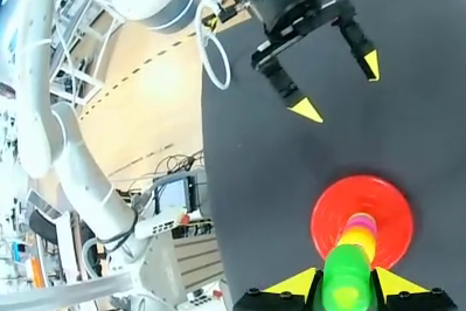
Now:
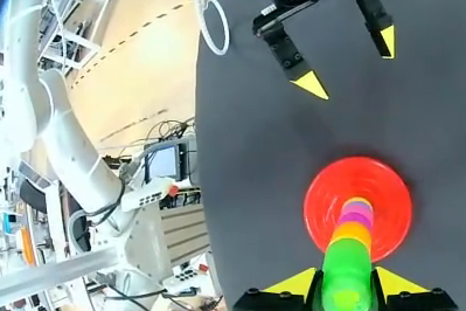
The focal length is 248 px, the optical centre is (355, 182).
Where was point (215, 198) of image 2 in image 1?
[226, 225]
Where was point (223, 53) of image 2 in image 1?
[226, 87]
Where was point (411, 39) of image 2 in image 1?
[399, 60]
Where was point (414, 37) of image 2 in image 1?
[401, 58]
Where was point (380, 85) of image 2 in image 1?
[373, 107]
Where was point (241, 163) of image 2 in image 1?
[249, 189]
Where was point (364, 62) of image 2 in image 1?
[356, 86]
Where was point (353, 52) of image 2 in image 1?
[345, 77]
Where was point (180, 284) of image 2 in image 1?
[194, 309]
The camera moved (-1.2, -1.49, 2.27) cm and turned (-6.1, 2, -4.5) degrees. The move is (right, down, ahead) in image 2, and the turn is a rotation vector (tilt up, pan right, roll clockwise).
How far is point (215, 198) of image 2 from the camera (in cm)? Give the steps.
Match in image 1: (226, 225)
Lens distortion: too large to triangulate
Depth ≈ 40.2 cm
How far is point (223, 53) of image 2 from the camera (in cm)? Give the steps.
Match in image 1: (226, 87)
Lens distortion: too large to triangulate
Depth ≈ 38.1 cm
